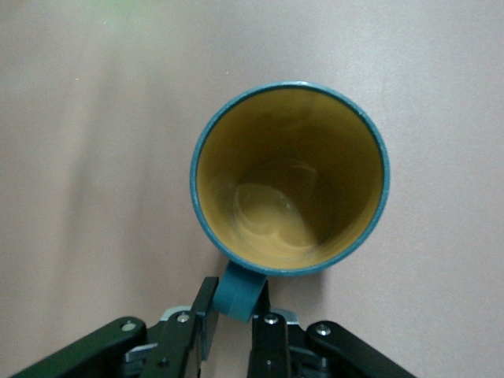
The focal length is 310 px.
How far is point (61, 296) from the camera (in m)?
0.239
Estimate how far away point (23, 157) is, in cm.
28.0
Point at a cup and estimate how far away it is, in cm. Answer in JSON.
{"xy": [291, 171], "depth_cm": 22.3}
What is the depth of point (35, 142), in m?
0.282
